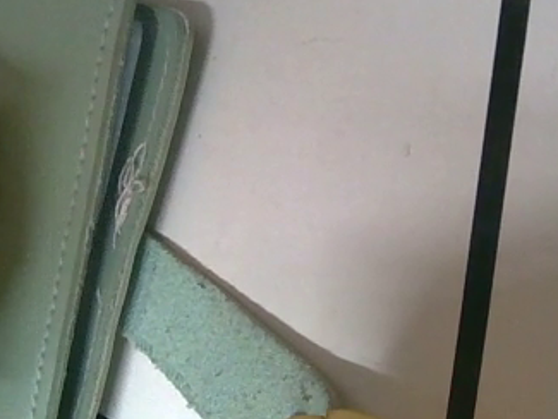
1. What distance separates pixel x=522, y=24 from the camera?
Its depth is about 8.5 cm.
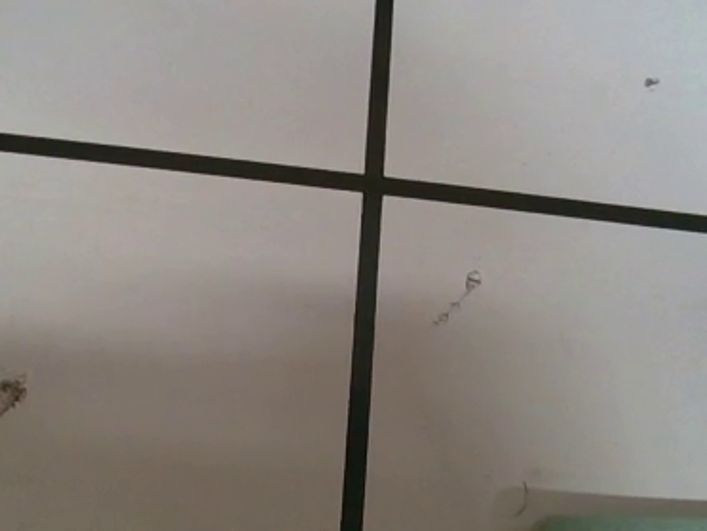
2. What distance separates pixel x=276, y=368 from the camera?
Its depth is about 13.5 cm.
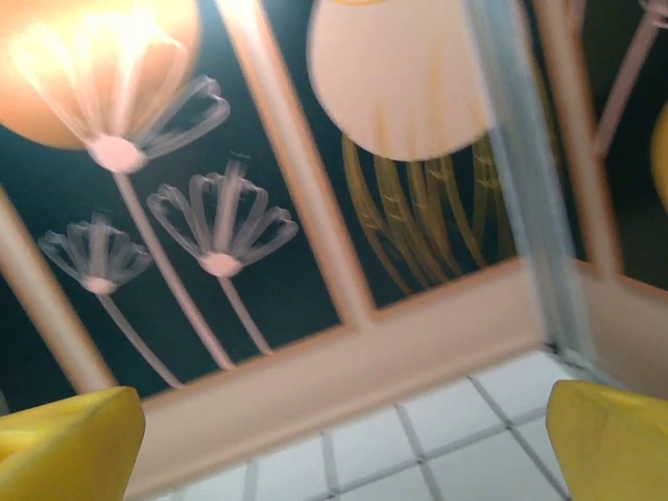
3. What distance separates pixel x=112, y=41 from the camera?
Its depth is about 43.4 cm.
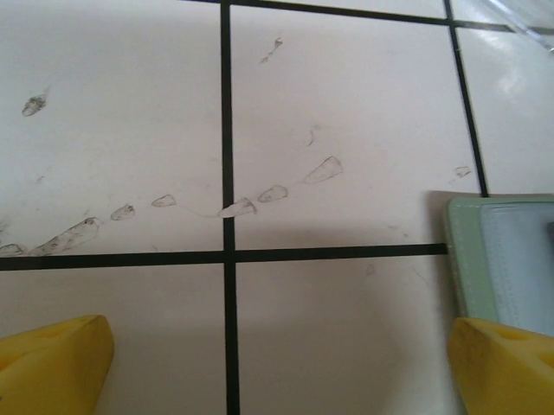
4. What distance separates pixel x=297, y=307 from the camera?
Its depth is about 11.0 cm.
